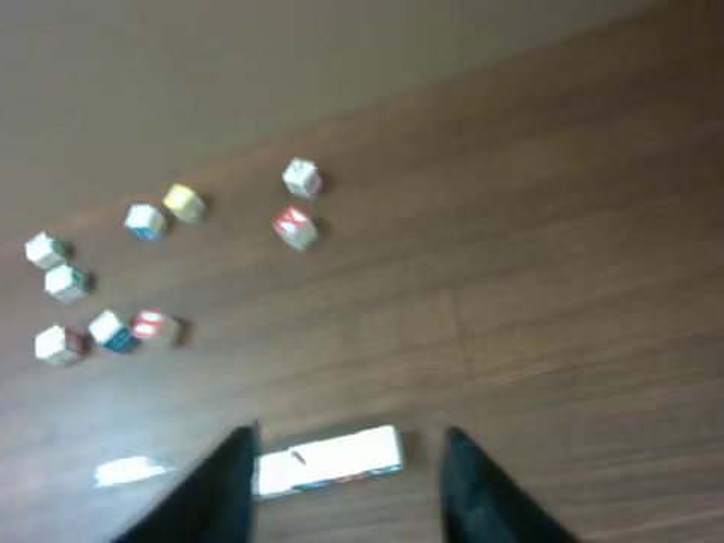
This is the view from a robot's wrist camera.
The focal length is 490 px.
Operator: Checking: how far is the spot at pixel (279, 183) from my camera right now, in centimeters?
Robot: The camera is 60.9 centimeters from the spot at pixel (279, 183).
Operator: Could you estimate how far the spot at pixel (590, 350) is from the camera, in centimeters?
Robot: Its depth is about 41.5 centimeters.
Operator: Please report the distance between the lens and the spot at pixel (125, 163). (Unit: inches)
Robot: Estimated at 25.1 inches.
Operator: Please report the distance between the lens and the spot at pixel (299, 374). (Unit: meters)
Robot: Approximately 0.471 meters.
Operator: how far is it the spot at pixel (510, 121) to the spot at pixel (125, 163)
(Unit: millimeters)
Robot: Estimated: 490 millimeters.
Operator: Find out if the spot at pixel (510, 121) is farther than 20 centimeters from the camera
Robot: yes
